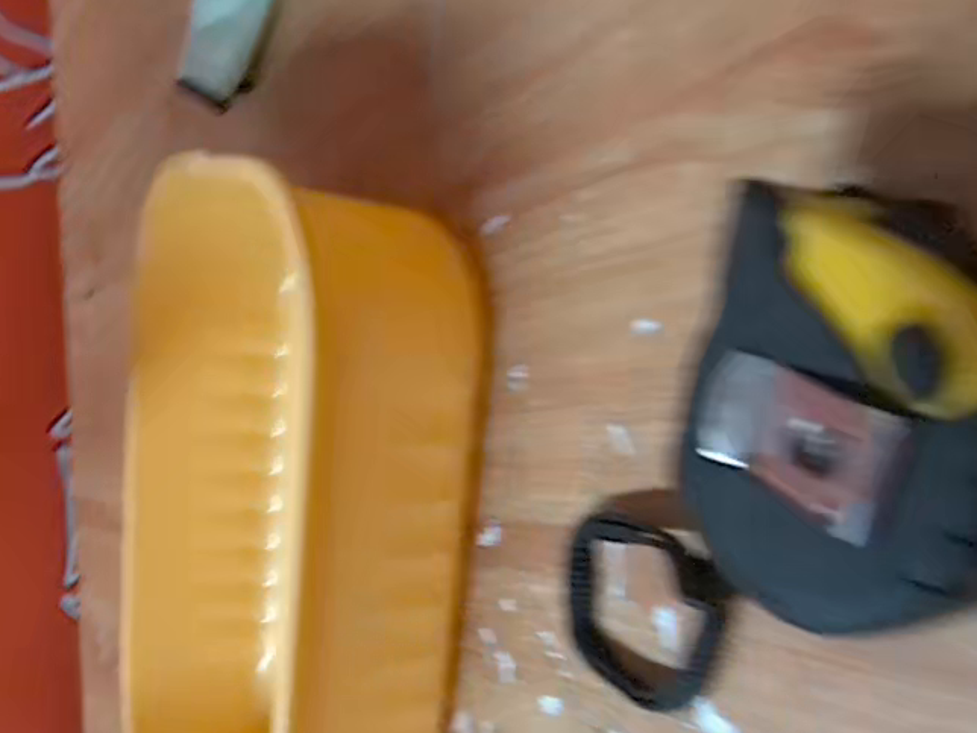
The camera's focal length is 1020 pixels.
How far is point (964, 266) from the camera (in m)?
0.15
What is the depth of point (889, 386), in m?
0.15
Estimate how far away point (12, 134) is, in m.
0.83
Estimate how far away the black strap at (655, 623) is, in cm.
24.0
